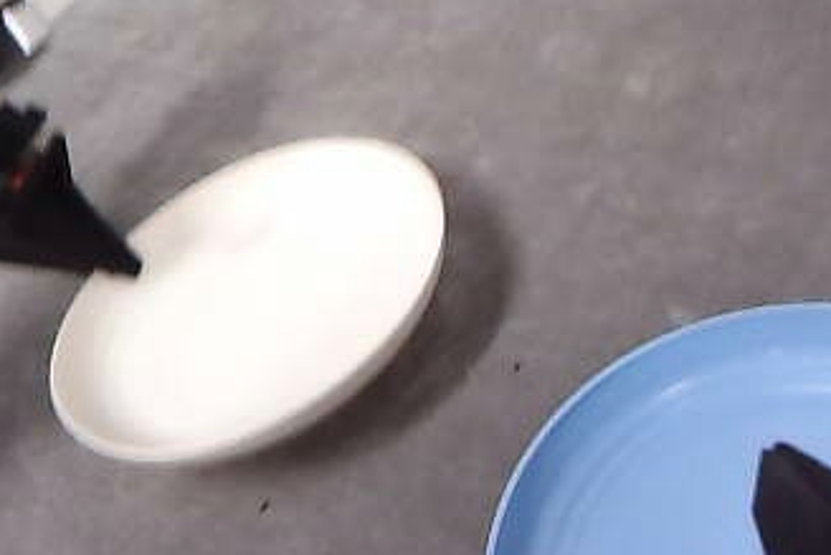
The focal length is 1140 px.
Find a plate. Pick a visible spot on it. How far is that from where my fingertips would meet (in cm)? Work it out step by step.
Where the fingertips would meet: pixel (346, 483), depth ≈ 12.3 cm
Plate: pixel (254, 292), depth ≈ 55.7 cm
Forward = object depth - fingertip depth = 55.7 - 12.3 = 43.4 cm
Right of the fingertips ≈ -4.1 cm
Down from the fingertips ≈ 1.1 cm
Total distance = sqrt(forward^2 + right^2 + down^2) = sqrt(43.4^2 + (-4.1)^2 + 1.1^2) = 43.6 cm
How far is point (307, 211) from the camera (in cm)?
57.6
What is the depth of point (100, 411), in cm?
52.3
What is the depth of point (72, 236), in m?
0.55
